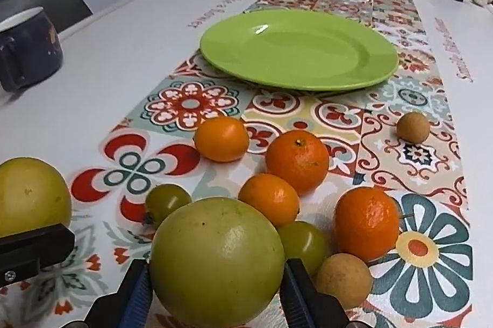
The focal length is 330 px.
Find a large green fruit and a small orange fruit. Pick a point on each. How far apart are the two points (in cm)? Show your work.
Large green fruit: at (218, 259), depth: about 9.5 cm
Small orange fruit: at (269, 194), depth: about 17.8 cm
Gap across the image: about 3.2 cm
Depth gap = 17.8 - 9.5 = 8.3 cm
Total distance = sqrt(gap across the image^2 + depth gap^2) = sqrt(3.2^2 + 8.3^2) = 8.9 cm
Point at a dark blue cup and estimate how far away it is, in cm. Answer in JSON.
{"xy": [27, 51], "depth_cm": 33.4}
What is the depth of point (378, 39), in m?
0.337
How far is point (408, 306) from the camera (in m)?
0.149
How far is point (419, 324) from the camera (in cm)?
14.0
